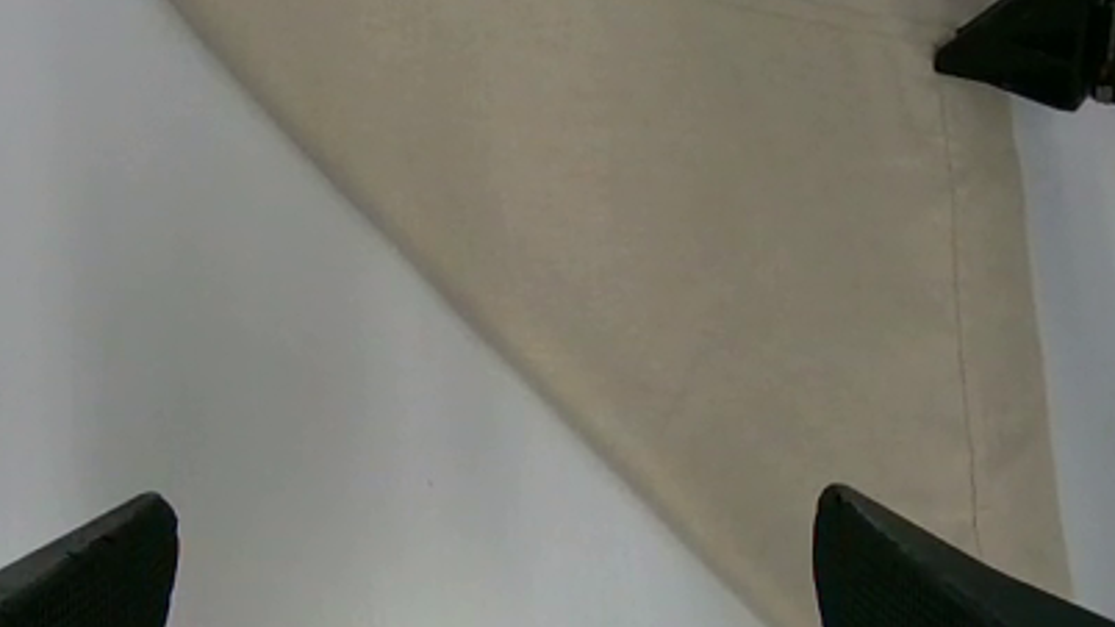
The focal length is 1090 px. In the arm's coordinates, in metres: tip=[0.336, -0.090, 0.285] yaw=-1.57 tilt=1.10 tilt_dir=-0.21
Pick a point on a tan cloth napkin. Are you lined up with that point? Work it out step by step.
Tan cloth napkin: pixel (650, 117)
Spot straight below the gripper: (212, 540)
Offset right in the image ≈ 0.186 m
Offset up in the image ≈ 0.190 m
Image right, in the arm's axes = (cos(yaw), sin(yaw)) = (cos(-1.57), sin(-1.57)) = (0.001, -1.000)
Image up, in the arm's axes = (-sin(yaw), cos(yaw)) = (1.000, 0.001)
Move = offset right × image right + offset up × image up = 0.186 × (0.001, -1.000) + 0.190 × (1.000, 0.001) = (0.190, -0.186) m
New position = tip + move = (0.336, -0.090) + (0.190, -0.186) = (0.526, -0.276) m
Length of the move = √(0.190² + (-0.186)²) = 0.266 m
Lined up (within 0.02 m)? 0.266 ≥ 0.02, so no
